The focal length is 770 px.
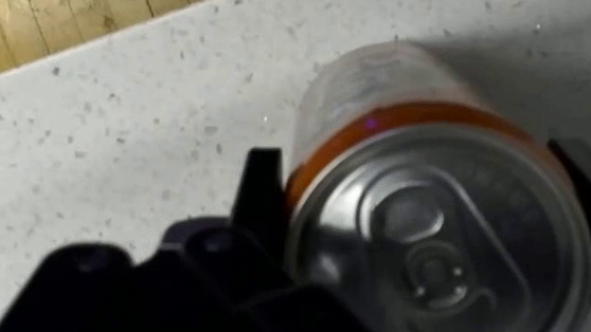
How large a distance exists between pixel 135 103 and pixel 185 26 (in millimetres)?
30

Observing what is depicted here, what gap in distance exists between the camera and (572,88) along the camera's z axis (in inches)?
9.01

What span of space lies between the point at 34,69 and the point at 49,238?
58 millimetres

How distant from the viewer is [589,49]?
225 millimetres

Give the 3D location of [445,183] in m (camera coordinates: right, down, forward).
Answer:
(0.026, 0.003, 0.138)

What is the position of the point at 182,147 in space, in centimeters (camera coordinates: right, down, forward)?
(-3.7, -0.6, 24.9)

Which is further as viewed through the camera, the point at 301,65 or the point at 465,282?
the point at 301,65

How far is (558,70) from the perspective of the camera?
228 mm

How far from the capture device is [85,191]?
25.7 cm

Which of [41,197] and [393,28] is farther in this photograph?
[41,197]

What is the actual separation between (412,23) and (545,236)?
106 mm

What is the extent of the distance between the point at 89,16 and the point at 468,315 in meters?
1.090

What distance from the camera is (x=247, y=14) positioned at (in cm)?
23.4

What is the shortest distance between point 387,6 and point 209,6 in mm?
54

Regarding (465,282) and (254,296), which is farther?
(465,282)

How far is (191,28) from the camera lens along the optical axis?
0.237 meters

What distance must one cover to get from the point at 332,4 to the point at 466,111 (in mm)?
100

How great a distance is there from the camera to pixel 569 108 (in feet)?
0.757

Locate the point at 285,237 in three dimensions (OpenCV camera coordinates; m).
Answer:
(-0.002, 0.013, 0.144)

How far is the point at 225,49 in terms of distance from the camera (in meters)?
0.238

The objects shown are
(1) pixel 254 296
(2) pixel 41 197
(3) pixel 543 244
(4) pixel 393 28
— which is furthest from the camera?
(2) pixel 41 197

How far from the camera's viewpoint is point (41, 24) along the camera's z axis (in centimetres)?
115.9

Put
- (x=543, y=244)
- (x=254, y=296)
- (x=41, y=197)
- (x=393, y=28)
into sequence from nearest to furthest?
1. (x=254, y=296)
2. (x=543, y=244)
3. (x=393, y=28)
4. (x=41, y=197)
